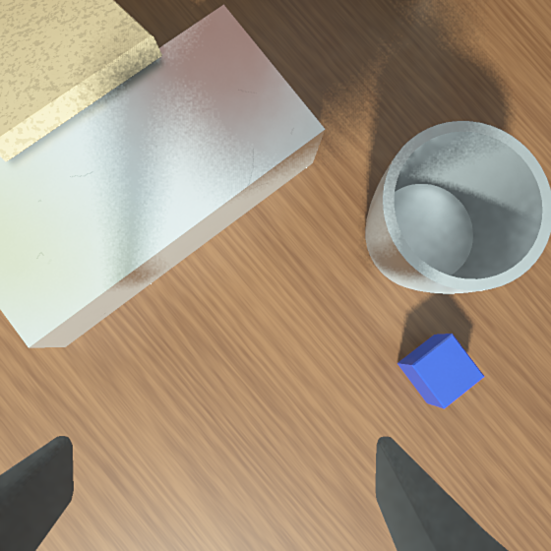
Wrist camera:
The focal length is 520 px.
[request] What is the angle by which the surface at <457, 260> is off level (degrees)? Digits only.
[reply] 1
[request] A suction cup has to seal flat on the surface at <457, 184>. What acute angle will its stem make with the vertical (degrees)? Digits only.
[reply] 81
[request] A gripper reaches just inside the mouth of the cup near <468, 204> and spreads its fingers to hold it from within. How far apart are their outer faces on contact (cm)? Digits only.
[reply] 5
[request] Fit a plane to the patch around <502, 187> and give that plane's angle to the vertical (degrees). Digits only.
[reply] 5
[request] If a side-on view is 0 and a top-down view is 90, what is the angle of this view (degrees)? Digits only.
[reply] 82
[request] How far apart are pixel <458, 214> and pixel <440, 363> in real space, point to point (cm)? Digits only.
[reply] 6
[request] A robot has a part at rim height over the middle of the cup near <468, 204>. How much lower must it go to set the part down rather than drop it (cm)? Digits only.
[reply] 4
